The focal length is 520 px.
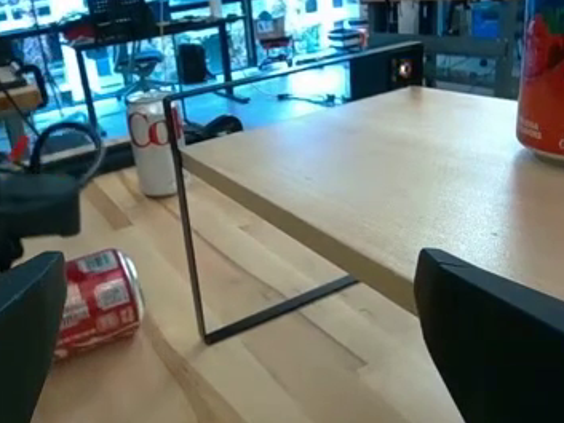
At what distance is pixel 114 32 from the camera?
11.962 ft

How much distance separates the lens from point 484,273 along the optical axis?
0.340ft

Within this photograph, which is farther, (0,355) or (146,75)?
(146,75)

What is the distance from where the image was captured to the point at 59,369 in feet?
1.202

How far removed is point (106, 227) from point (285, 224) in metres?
0.395

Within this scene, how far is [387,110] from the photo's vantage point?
1.185ft

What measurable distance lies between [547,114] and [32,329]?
226mm

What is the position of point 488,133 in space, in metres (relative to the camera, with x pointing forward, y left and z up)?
(0.301, -0.112, 0.044)

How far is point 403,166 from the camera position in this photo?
0.881 ft

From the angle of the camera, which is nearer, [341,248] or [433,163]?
[341,248]

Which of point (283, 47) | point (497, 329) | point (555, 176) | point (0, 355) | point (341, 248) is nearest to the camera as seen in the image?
point (0, 355)

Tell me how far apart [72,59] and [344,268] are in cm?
390.8

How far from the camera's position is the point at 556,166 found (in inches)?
9.96

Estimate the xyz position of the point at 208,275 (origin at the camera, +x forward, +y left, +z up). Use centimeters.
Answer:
(45.7, 6.7, -5.6)

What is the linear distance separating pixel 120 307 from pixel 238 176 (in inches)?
6.38

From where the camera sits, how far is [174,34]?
3914 mm

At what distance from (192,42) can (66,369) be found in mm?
3973

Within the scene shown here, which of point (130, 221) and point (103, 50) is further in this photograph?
point (103, 50)

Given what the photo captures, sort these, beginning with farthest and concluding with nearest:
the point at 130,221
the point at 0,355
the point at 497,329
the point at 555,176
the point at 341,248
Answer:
the point at 130,221 > the point at 555,176 > the point at 341,248 > the point at 497,329 > the point at 0,355

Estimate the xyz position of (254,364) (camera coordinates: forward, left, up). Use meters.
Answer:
(0.359, 0.020, -0.105)

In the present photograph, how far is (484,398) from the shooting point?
99 millimetres

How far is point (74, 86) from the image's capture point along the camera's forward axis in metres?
3.642

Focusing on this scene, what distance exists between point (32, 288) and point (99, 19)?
399.3cm
